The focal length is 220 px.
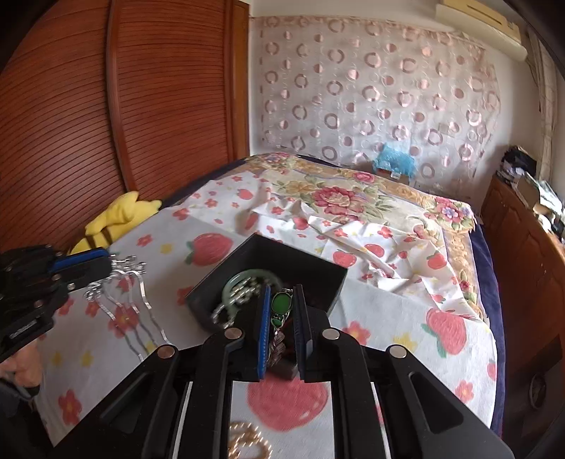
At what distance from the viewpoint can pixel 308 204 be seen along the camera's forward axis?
98.1 centimetres

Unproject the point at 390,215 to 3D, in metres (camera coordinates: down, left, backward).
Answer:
(-0.108, -0.513, -0.937)

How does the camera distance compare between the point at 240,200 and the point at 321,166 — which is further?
the point at 321,166

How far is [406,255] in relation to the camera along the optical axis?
0.677m

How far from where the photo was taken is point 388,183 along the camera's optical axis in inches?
45.30

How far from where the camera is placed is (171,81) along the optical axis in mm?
705

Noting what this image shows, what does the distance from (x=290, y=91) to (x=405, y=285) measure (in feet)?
6.379

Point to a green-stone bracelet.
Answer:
(281, 303)

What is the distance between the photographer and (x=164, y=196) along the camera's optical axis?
943 millimetres

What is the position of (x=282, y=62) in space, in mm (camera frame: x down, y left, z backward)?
(-1655, -8, -1560)

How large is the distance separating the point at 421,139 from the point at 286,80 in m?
1.339

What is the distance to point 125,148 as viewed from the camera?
0.659 m

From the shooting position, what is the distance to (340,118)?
66.54 inches

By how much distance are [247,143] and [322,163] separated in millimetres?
1185

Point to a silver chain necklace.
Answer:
(142,286)

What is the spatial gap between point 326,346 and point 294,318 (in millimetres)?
23

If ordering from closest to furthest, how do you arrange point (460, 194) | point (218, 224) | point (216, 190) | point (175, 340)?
1. point (175, 340)
2. point (218, 224)
3. point (216, 190)
4. point (460, 194)

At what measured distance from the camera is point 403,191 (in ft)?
3.556

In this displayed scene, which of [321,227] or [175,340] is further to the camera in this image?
[321,227]
